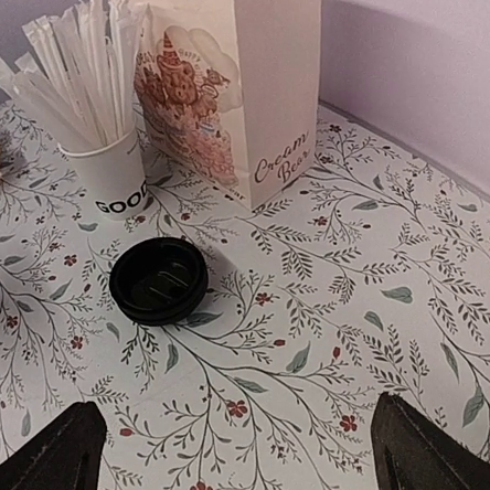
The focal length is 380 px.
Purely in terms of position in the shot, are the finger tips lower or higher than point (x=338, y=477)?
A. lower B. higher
B

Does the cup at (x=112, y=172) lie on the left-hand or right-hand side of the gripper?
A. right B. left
B

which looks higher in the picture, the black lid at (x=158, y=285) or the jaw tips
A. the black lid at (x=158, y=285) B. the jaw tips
A

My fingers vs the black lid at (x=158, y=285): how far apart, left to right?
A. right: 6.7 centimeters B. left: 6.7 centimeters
B

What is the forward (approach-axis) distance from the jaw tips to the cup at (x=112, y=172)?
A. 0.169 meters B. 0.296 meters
B

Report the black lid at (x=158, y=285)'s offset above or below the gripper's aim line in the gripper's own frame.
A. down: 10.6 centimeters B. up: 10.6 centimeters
A

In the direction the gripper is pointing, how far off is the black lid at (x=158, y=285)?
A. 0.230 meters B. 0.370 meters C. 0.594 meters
A

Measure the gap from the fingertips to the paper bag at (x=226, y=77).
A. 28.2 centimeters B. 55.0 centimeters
A

